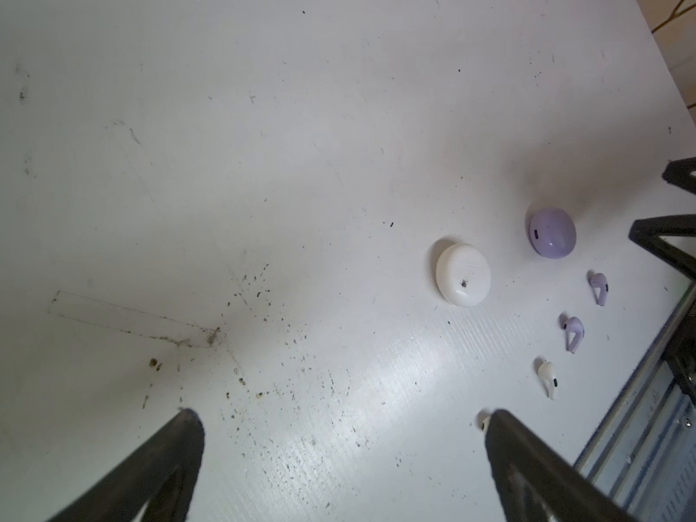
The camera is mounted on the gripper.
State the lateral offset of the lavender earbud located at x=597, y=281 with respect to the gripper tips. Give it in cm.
26.9 right
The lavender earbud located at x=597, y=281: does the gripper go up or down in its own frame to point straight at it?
down
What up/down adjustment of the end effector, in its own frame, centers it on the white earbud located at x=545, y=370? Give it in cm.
11.4 down
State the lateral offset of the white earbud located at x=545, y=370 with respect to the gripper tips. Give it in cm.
17.9 right
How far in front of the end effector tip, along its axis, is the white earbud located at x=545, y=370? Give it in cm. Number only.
13.0
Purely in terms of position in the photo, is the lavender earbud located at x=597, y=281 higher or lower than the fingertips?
higher
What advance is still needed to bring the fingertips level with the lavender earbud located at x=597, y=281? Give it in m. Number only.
0.206
